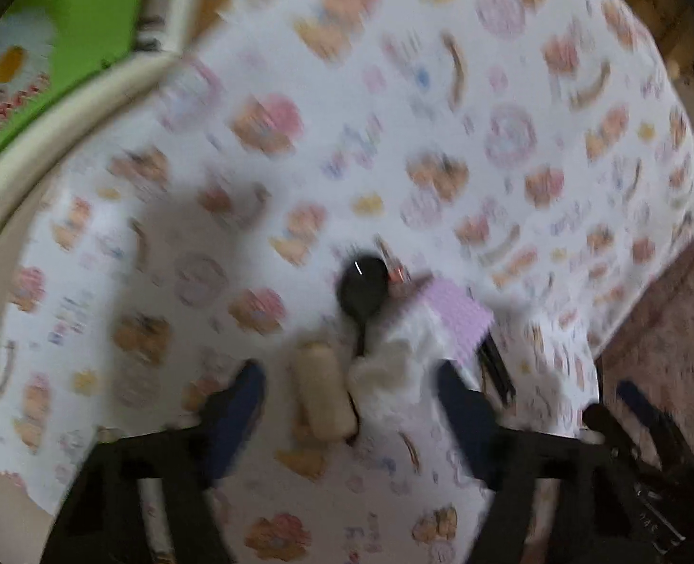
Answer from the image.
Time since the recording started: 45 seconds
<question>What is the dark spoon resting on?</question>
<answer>The dark spoon is resting on the white patterned cloth.</answer>
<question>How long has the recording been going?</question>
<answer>It has been going for 45 seconds.</answer>
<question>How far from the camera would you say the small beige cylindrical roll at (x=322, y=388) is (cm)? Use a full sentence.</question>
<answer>From the viewpoint of this photo, the small beige cylindrical roll at (x=322, y=388) is 14.1 cm away.</answer>
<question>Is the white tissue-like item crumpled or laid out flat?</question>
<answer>It is crumpled.</answer>
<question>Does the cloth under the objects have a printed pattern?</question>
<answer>Yes, it does.</answer>
